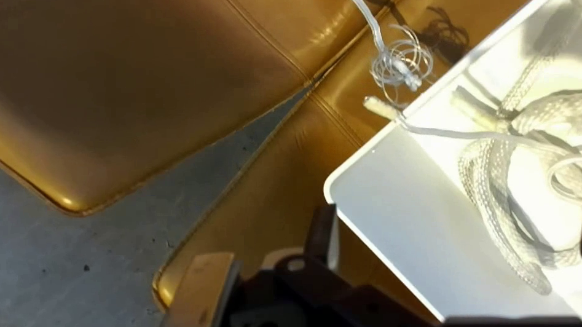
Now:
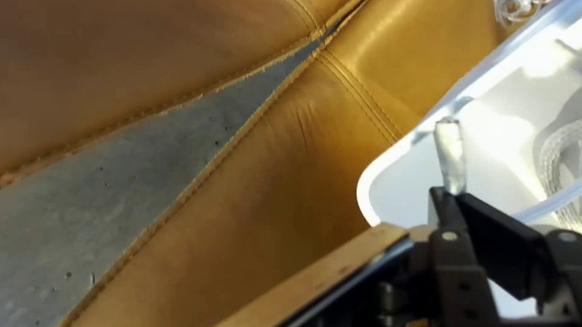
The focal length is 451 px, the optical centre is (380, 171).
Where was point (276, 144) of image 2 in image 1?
[281, 157]
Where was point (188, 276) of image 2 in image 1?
[229, 238]
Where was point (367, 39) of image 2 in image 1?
[341, 84]
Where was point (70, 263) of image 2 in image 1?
[154, 233]
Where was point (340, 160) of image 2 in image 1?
[324, 166]
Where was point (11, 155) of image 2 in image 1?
[141, 174]
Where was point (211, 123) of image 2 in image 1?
[239, 134]
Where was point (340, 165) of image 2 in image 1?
[324, 169]
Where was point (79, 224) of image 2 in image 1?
[157, 208]
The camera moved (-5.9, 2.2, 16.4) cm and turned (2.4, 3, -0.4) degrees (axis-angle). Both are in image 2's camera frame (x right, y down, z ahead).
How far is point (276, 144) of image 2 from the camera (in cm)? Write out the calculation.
In image 1: (281, 157)
Lens distortion: small
Without the rotation = (281, 157) rotated by (-2.4, -3, 0.4) degrees = (256, 175)
Shift in y = 175 - 144 = 31 px
Pixels from centre = 175 - 171 = 4 px
Depth = (focal length * move down - pixels from centre * move ahead) / shift = (451 * 2.2 - 4 * 16.4) / 31 = (992.2 - 65.6) / 31 = 926.6 / 31 = 29.9 cm
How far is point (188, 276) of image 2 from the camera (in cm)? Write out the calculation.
In image 1: (229, 238)
Lens distortion: small
Without the rotation = (229, 238) rotated by (-2.4, -3, 0.4) degrees = (200, 258)
Shift in y = 258 - 276 = -18 px
Pixels from centre = 258 - 171 = 87 px
Depth = (focal length * move down - pixels from centre * move ahead) / shift = (451 * 2.2 - 87 * 16.4) / (-18) = (992.2 - 1426.8) / (-18) = -434.6 / (-18) = 24.1 cm
